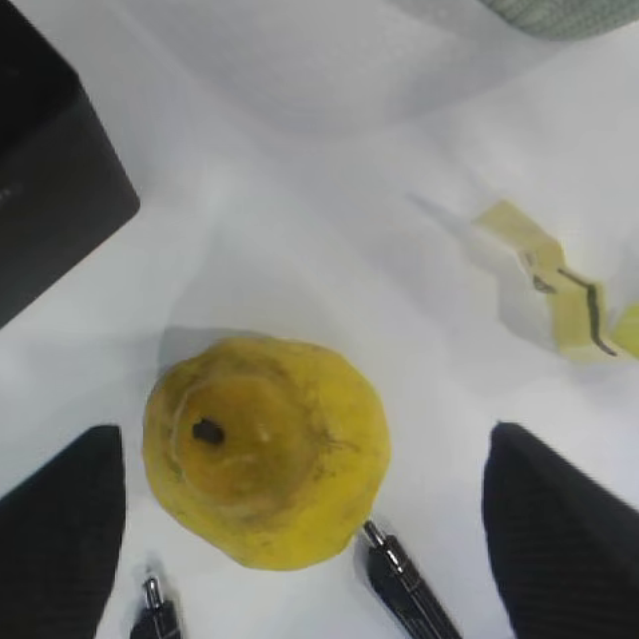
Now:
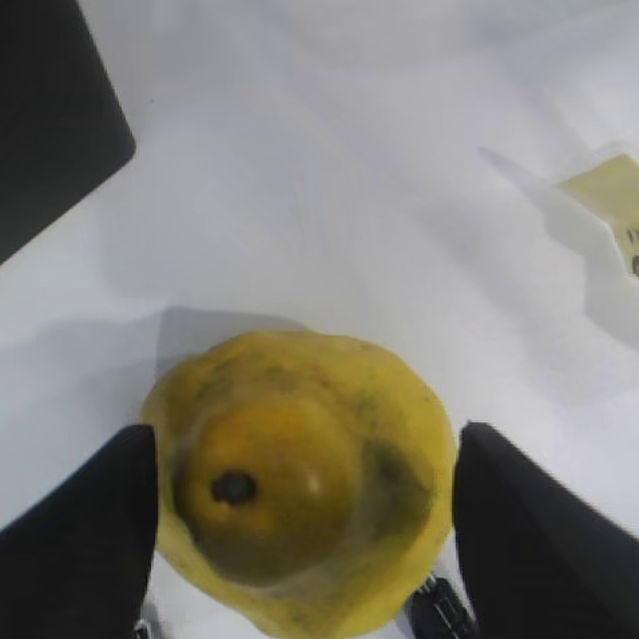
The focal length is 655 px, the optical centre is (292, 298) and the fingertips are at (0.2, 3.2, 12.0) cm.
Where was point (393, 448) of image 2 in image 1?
[329, 416]
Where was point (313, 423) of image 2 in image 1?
[265, 393]
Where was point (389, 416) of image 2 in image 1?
[328, 394]
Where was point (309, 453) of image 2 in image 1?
[260, 411]
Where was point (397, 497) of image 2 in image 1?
[331, 450]
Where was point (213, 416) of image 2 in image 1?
[194, 391]
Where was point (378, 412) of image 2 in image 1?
[319, 391]
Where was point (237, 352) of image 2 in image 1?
[215, 352]
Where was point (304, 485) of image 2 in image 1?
[257, 436]
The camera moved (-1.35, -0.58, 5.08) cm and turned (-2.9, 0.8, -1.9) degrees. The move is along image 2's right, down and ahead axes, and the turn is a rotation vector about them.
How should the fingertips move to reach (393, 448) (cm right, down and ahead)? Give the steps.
In image 1: (329, 416)
Lens distortion: small
Corrected for the turn = (329, 416) rotated by (2.9, -0.8, 1.9) degrees = (316, 383)
Disparity in x = 316 - 393 = -77 px
Pixels from centre = 316 - 292 = 24 px
Depth = (focal length * move right - pixels from centre * move ahead) / disparity = (655 * (-1.35) - 24 * 5.08) / (-77) = (-884.25 - 121.92) / (-77) = -1006.17 / (-77) = 13.1 cm
Right of the camera = (x - centre x) * depth / focal length = (393 - 292) * 13.1 / 655 = 2.0 cm
Down from the camera = (y - centre y) * depth / focal length = (448 - 298) * 13.1 / 655 = 3.0 cm
From the fingertips = (right, down, depth) - fingertips = (2.0, 3.0, 13.1) - (0.2, 3.2, 12.0) = (1.8, -0.2, 1.1) cm
Between the fingers? maybe
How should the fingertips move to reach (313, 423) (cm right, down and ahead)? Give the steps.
In image 1: (265, 393)
Lens distortion: small
Corrected for the turn = (265, 393) rotated by (2.9, -0.8, 1.9) degrees = (253, 358)
Disparity in y = 358 - 423 = -65 px
Pixels from centre = 358 - 298 = 60 px
Depth = (focal length * move down - pixels from centre * move ahead) / disparity = (655 * (-0.58) - 60 * 5.08) / (-65) = (-379.9 - 304.8) / (-65) = -684.7 / (-65) = 10.5 cm
Right of the camera = (x - centre x) * depth / focal length = (313 - 292) * 10.5 / 655 = 0.3 cm
Down from the camera = (y - centre y) * depth / focal length = (423 - 298) * 10.5 / 655 = 2.0 cm
From the fingertips = (right, down, depth) - fingertips = (0.3, 2.0, 10.5) - (0.2, 3.2, 12.0) = (0.1, -1.2, -1.5) cm
Between the fingers? maybe
